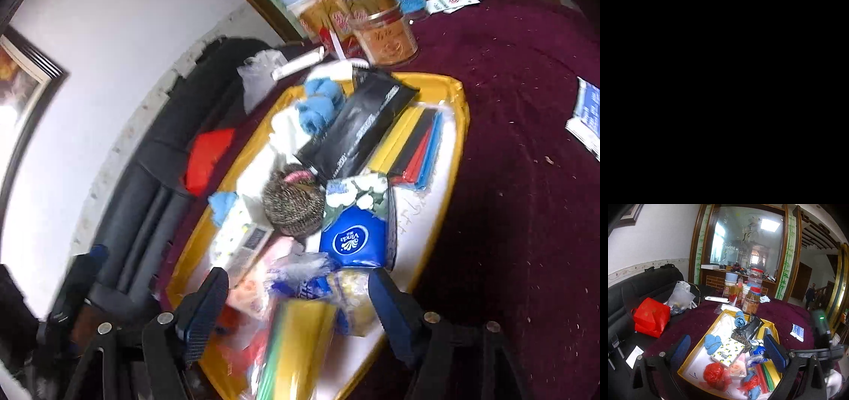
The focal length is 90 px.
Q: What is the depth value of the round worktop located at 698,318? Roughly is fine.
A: 38 centimetres from the camera.
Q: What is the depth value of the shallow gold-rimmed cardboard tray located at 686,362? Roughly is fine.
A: 17 centimetres from the camera.
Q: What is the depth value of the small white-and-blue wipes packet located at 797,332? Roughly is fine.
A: 37 centimetres from the camera.
